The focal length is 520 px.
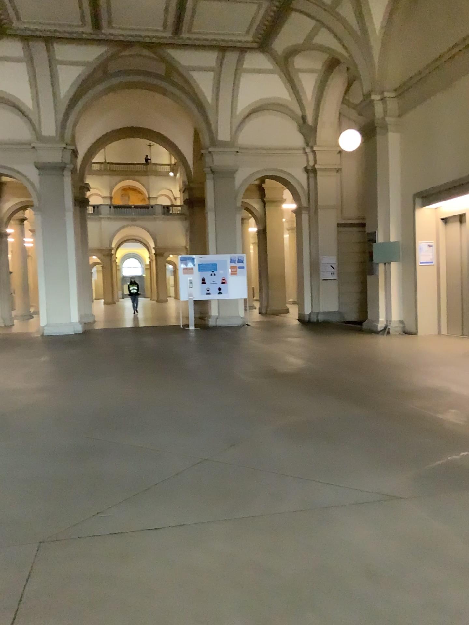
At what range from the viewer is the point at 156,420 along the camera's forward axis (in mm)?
3996

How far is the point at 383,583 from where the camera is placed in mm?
1758

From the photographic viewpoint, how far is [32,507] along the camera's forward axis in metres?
2.46

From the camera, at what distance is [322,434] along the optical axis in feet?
11.5

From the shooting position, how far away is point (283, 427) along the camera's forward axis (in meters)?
3.72

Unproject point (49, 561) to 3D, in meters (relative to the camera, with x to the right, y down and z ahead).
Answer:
(-0.70, 0.97, 1.97)

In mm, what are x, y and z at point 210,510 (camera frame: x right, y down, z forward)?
(-106, 932, 2365)

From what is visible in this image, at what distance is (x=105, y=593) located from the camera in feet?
5.74

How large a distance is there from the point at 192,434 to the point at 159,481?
0.85m

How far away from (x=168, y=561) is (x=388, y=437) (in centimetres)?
193

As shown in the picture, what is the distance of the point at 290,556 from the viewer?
76.4 inches

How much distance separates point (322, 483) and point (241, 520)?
575 millimetres

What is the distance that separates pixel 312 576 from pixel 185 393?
3.15 meters

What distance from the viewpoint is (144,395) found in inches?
190

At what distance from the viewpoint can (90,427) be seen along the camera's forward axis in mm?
3850

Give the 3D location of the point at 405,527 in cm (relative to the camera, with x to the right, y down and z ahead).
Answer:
(71, 92, 214)
